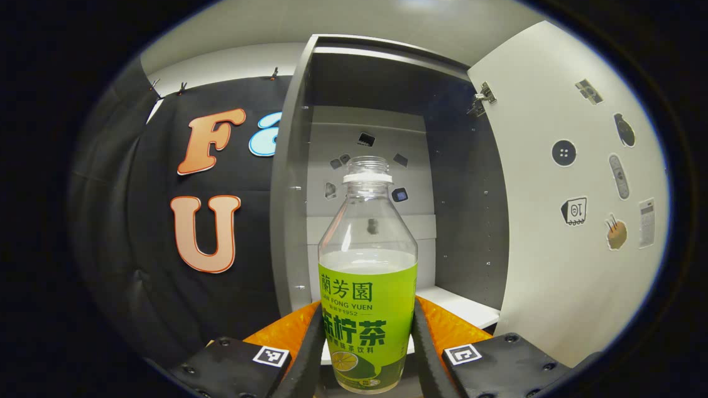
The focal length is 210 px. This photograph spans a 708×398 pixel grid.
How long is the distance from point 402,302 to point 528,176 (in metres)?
0.303

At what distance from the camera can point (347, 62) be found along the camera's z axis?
1.120 ft

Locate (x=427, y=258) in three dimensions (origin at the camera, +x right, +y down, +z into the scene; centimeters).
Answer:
(21.0, 19.3, 52.4)

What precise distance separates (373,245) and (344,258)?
0.63 inches

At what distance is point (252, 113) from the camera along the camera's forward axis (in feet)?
2.365

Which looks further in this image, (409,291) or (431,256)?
(431,256)

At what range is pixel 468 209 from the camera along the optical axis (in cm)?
40.0

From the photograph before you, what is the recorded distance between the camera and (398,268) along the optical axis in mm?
91

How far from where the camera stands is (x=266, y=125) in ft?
2.381

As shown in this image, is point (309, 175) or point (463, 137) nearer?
point (463, 137)

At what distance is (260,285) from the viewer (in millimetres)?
588

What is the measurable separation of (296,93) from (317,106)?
1.318ft

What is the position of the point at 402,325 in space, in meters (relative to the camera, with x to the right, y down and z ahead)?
(0.026, 0.080, 0.088)

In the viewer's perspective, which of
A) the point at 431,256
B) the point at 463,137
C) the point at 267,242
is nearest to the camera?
the point at 463,137

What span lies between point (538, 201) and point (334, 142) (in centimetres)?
52.5

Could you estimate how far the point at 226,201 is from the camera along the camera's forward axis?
0.622 m

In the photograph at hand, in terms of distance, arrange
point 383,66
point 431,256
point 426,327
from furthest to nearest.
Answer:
point 431,256 > point 383,66 > point 426,327

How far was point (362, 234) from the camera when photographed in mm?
99

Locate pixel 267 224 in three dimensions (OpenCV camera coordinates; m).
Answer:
(-0.297, 0.095, 0.640)

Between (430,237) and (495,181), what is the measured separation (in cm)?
28.1

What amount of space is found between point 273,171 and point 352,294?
16.8cm

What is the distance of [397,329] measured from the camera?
86 millimetres

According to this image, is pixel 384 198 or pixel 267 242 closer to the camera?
pixel 384 198
